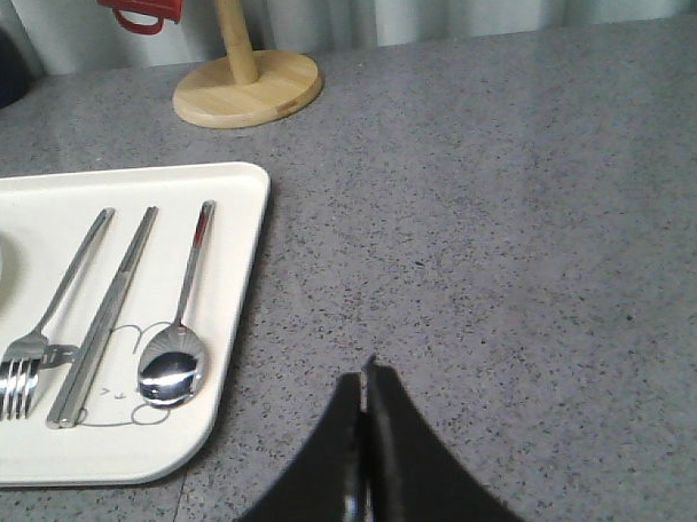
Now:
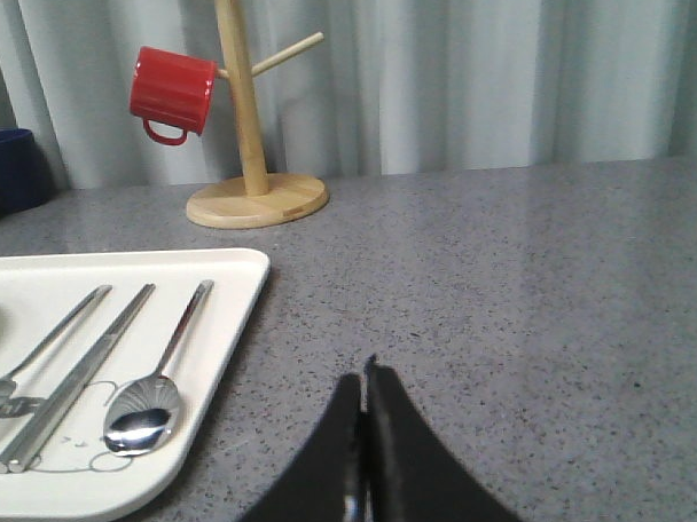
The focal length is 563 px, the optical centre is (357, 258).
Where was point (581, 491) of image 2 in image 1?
[570, 435]
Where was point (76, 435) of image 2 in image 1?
[113, 386]
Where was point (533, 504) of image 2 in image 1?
[527, 448]
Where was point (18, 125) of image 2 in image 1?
out of view
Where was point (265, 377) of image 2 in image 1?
[279, 316]
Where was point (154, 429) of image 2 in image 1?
[184, 375]
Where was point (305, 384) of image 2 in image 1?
[317, 323]
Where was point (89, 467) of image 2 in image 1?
[132, 420]
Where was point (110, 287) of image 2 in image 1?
[113, 211]
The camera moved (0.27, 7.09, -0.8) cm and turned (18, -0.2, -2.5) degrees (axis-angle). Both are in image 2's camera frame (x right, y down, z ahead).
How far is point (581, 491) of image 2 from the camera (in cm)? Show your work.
In image 1: (570, 435)
Lens distortion: small
Without the rotation = (570, 435) rotated by (-18, 0.2, 2.5) degrees = (596, 671)
Shift in y = 671 - 491 = 180 px
Pixels from centre = 671 - 258 = 413 px
Depth = (focal length * move down - pixels from centre * move ahead) / shift = (563 * 7.09 - 413 * (-0.8)) / 180 = (3991.67 - (-330.4)) / 180 = 4322.07 / 180 = 24.0 cm
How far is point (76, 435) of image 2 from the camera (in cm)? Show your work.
In image 1: (113, 386)
Lens distortion: small
Without the rotation = (113, 386) rotated by (-18, 0.2, 2.5) degrees = (73, 580)
Shift in y = 580 - 435 = 145 px
Pixels from centre = 580 - 258 = 322 px
Depth = (focal length * move down - pixels from centre * move ahead) / shift = (563 * 7.09 - 322 * (-0.8)) / 145 = (3991.67 - (-257.6)) / 145 = 4249.27 / 145 = 29.3 cm
